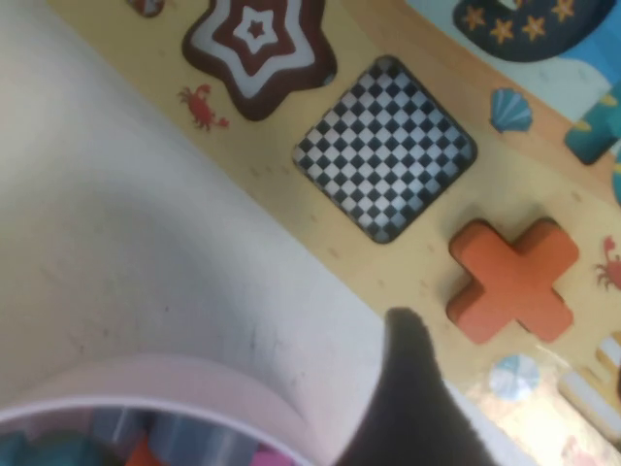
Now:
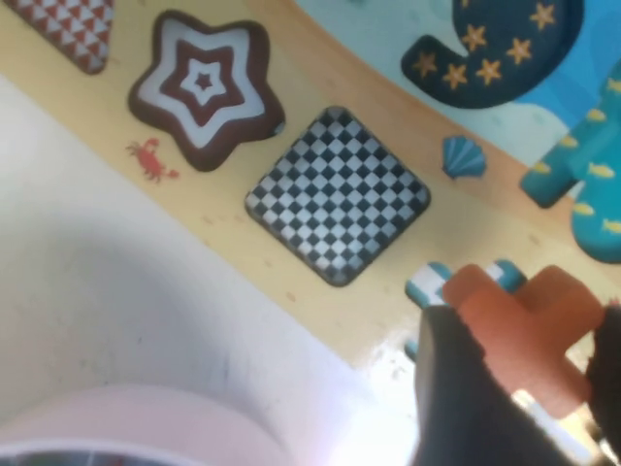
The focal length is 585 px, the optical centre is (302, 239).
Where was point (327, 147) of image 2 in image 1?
[375, 99]
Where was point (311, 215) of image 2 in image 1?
[356, 170]
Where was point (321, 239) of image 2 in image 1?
[365, 195]
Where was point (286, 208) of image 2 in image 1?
[331, 162]
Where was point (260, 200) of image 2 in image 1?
[306, 153]
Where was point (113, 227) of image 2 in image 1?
[155, 179]
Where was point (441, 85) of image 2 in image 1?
[489, 40]
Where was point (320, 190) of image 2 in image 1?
[366, 144]
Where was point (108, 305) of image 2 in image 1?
[145, 261]
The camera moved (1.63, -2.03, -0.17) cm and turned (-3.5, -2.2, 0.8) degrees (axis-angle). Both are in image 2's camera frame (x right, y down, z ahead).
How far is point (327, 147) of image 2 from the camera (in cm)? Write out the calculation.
Match in image 1: (375, 99)
Lens distortion: small
With the camera's turn undone = (375, 99) rotated by (3.5, 2.2, -0.8) degrees = (397, 59)
Disparity in y = 59 − 147 = -88 px
Pixels from centre = 59 − 239 = -180 px
Depth = (focal length × move down − pixels from centre × move ahead) ÷ disparity = (585 × (-2.03) − (-180) × (-0.17)) ÷ (-88) = (-1187.55 − 30.6) ÷ (-88) = -1218.15 ÷ (-88) = 13.8 cm
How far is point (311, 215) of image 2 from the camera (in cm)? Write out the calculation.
Match in image 1: (356, 170)
Lens distortion: small
With the camera's turn undone = (356, 170) rotated by (3.5, 2.2, -0.8) degrees = (378, 132)
Disparity in y = 132 − 215 = -83 px
Pixels from centre = 132 − 239 = -107 px
Depth = (focal length × move down − pixels from centre × move ahead) ÷ disparity = (585 × (-2.03) − (-107) × (-0.17)) ÷ (-83) = (-1187.55 − 18.19) ÷ (-83) = -1205.74 ÷ (-83) = 14.5 cm
